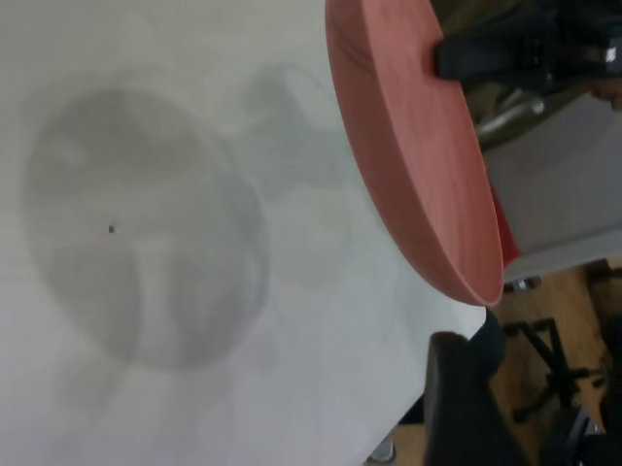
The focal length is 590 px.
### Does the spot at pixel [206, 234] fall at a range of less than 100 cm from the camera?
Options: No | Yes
Yes

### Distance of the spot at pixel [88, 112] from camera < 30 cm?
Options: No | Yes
No

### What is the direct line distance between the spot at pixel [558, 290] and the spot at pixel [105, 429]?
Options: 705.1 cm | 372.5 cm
372.5 cm

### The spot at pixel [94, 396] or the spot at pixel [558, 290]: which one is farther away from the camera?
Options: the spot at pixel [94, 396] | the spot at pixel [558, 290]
the spot at pixel [558, 290]

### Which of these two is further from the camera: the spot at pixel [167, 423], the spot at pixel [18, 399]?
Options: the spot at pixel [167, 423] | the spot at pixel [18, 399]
the spot at pixel [167, 423]

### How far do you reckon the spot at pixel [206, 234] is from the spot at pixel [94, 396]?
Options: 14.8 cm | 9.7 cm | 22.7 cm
14.8 cm

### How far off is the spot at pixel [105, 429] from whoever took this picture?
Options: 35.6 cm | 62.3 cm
35.6 cm

